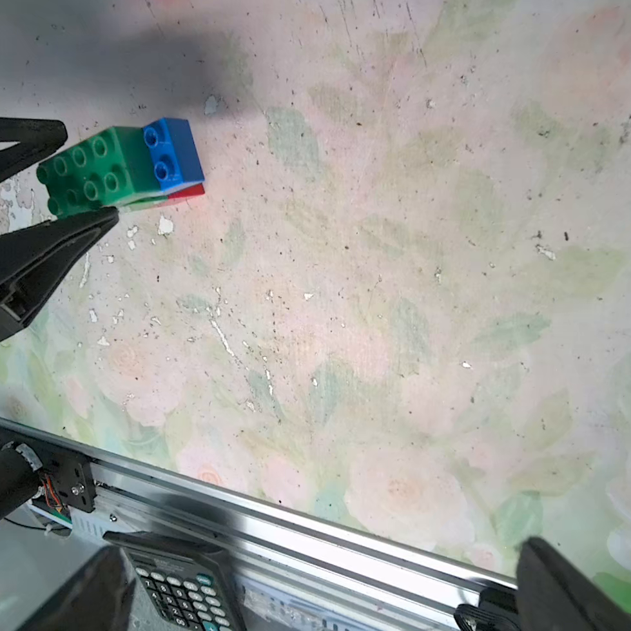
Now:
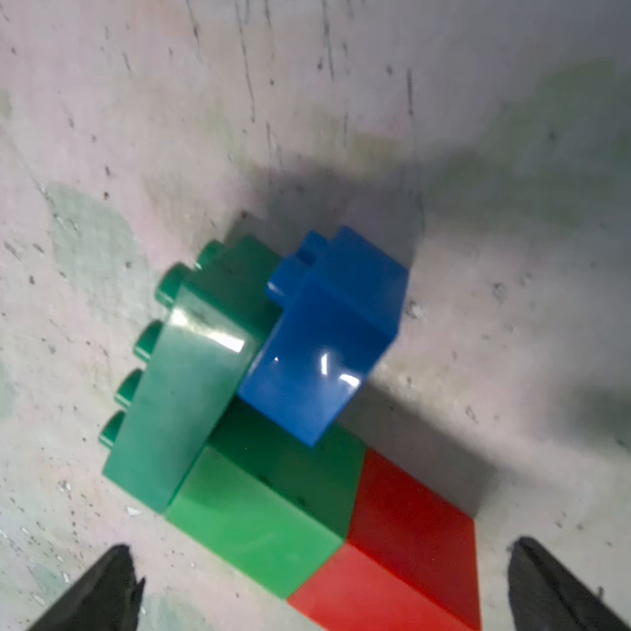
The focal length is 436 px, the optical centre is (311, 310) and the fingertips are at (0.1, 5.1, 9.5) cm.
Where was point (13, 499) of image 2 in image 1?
[239, 319]
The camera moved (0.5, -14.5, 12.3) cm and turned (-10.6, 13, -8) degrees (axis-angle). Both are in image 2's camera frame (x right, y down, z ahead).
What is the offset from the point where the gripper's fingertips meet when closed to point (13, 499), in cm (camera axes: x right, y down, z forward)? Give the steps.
Match in image 1: (239, 319)
Lens distortion: small
Corrected for the turn = (239, 319) rotated by (10.6, -13, 8) degrees = (135, 217)
Parallax in y = 217 - 499 = -282 px
Pixels from centre = 217 - 310 = -93 px
Depth = (focal length * move down - pixels from centre * move ahead) / parallax = (436 * (-14.5) - (-93) * 12.3) / (-282) = (-6322 - (-1143.9)) / (-282) = -5178.1 / (-282) = 18.4 cm
Right of the camera: about -12.7 cm
Down from the camera: about 7.5 cm
Offset = (right, down, depth) - fingertips = (-12.7, 7.5, 18.4) - (0.1, 5.1, 9.5) = (-12.8, 2.4, 8.9) cm
Would closing now pinch that exact spot? no
